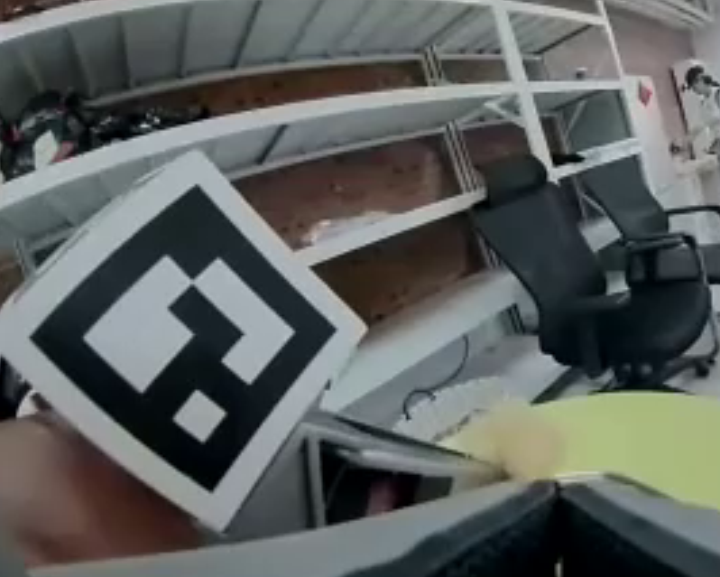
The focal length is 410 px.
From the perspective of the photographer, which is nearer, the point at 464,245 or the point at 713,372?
the point at 713,372

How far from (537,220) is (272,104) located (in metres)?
1.31

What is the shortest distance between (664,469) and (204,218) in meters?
0.41

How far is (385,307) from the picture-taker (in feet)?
7.00

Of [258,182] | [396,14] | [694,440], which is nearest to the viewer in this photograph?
[694,440]

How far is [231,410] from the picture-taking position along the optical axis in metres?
0.10

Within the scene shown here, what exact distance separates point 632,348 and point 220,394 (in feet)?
4.15

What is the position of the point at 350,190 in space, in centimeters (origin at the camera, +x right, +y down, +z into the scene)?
(-5.9, -46.9, 207.1)

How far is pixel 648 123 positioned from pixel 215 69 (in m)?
2.52

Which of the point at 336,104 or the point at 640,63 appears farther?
the point at 640,63

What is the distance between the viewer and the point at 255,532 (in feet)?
0.36

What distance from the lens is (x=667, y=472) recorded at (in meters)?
0.29

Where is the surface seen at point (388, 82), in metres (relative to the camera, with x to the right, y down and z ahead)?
(0.089, -1.085, 2.123)

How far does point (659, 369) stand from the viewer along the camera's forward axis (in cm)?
123.6

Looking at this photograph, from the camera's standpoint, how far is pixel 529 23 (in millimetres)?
1853

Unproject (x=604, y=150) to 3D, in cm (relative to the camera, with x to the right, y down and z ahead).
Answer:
(129.9, -79.9, 193.0)

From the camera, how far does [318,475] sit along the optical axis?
0.389 ft

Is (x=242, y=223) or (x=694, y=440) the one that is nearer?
(x=242, y=223)

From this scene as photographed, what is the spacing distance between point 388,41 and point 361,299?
126.6 cm

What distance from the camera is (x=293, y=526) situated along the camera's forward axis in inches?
4.59

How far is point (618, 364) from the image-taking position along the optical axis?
3.588 feet

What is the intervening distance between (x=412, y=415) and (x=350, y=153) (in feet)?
4.24

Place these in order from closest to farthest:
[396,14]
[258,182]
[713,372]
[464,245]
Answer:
[713,372], [396,14], [258,182], [464,245]
